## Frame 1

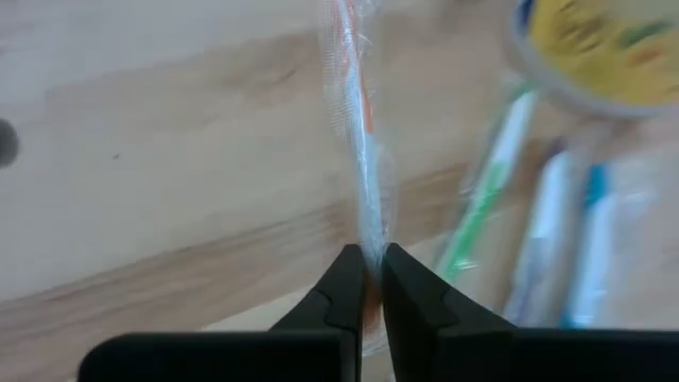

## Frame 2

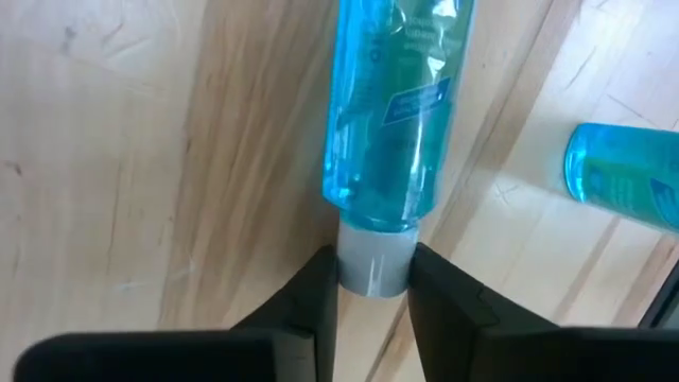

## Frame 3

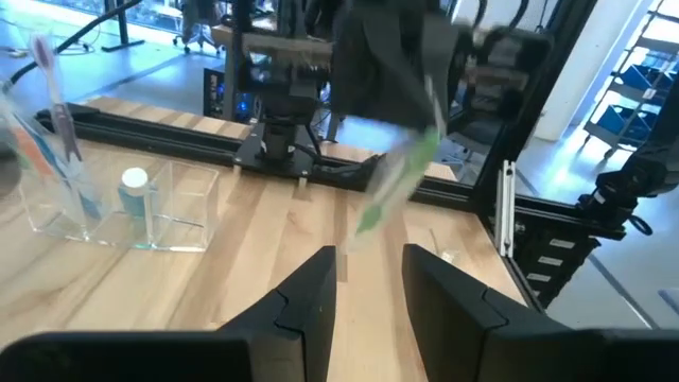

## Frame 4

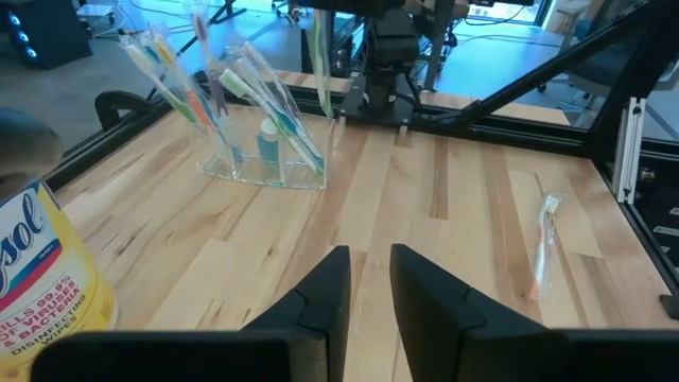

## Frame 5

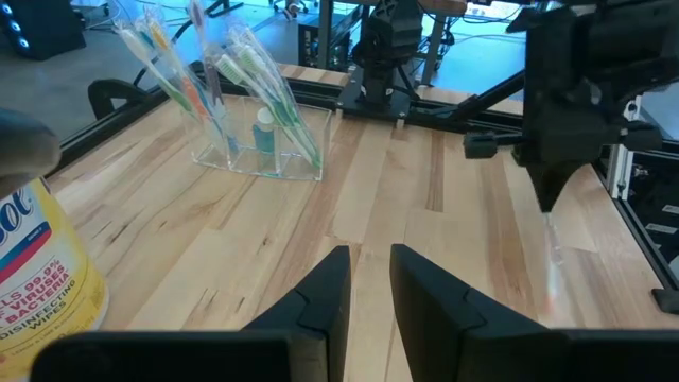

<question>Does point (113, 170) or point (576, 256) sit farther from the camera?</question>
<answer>Point (113, 170).</answer>
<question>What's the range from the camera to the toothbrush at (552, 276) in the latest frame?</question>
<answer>~0.361 m.</answer>
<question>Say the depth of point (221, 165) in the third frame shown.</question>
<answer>~0.563 m.</answer>
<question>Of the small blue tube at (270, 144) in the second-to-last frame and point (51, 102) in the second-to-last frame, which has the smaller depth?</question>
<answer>The small blue tube at (270, 144) in the second-to-last frame.</answer>
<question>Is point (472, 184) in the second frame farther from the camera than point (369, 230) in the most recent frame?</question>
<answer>No.</answer>
